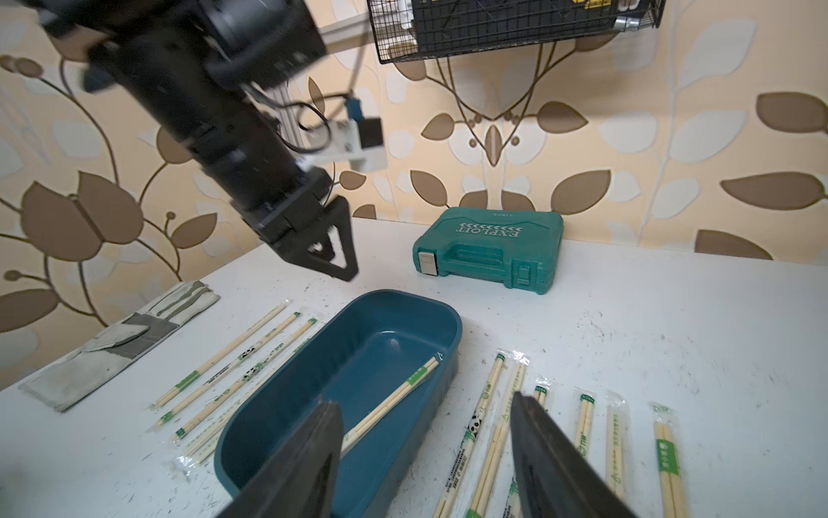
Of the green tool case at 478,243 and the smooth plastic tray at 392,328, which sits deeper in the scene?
I think the green tool case.
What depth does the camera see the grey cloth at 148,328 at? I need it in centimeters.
That's 53.6 cm.
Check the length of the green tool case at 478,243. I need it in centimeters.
Best guess, 24.0 cm.
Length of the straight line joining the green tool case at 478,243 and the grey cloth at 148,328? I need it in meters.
The distance is about 0.625 m.
